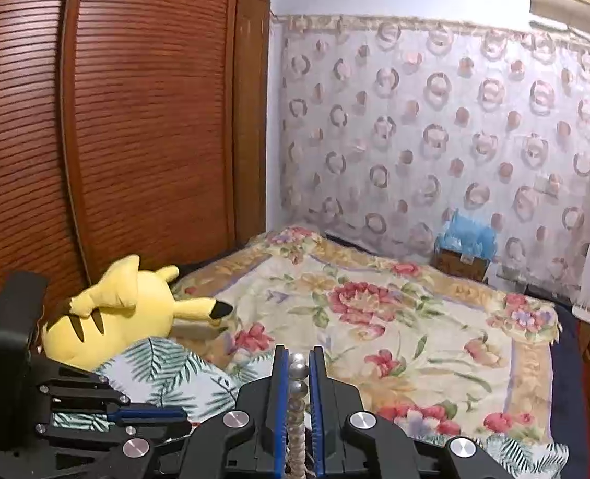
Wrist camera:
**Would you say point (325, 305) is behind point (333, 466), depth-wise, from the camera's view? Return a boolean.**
True

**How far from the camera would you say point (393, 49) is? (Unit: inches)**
65.7 inches.

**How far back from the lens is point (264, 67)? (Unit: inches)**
81.6 inches.

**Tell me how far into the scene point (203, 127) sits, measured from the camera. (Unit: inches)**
47.0 inches.

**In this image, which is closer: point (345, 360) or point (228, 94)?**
Point (345, 360).

